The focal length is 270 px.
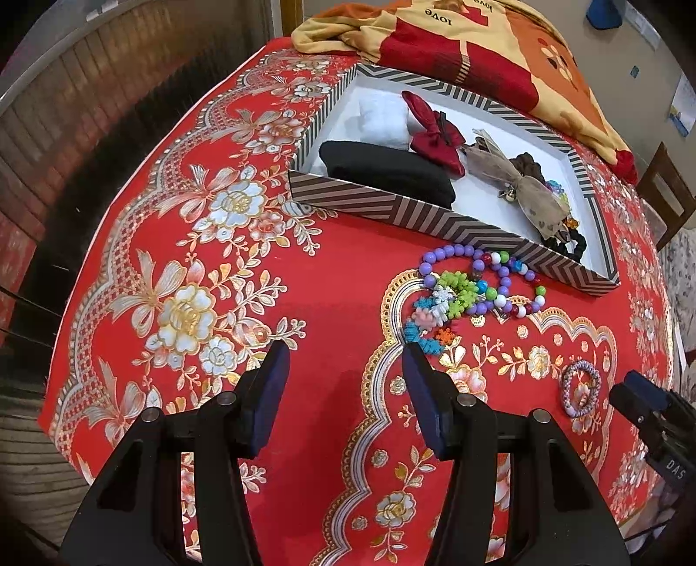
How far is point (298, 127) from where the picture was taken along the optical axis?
9.78 inches

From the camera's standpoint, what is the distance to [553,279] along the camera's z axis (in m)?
0.198

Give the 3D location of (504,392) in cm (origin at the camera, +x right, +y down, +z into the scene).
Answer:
(11.9, 7.9, 16.2)

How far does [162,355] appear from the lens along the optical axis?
0.160 metres

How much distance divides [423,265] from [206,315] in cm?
15.9

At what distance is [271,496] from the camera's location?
0.131 meters

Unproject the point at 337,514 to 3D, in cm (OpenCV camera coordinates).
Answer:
(-0.4, 15.0, 12.8)

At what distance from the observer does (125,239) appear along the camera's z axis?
192 millimetres

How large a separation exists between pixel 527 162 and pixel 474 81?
19.9cm

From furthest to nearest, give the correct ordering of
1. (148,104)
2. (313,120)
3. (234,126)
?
(148,104) → (234,126) → (313,120)

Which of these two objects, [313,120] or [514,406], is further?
[313,120]

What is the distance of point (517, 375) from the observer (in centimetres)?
16.6

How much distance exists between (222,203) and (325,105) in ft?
0.438

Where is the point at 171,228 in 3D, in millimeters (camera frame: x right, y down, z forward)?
(-152, -50, 197)

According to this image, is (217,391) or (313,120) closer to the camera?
(217,391)

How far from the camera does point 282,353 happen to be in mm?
113

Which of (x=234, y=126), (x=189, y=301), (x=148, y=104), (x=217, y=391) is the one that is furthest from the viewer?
(x=148, y=104)

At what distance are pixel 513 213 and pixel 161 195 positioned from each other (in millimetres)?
348

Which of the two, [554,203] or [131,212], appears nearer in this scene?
[554,203]

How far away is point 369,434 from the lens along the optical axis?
0.151 metres

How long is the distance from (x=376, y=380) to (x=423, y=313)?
0.052 m

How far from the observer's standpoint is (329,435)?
0.491 feet
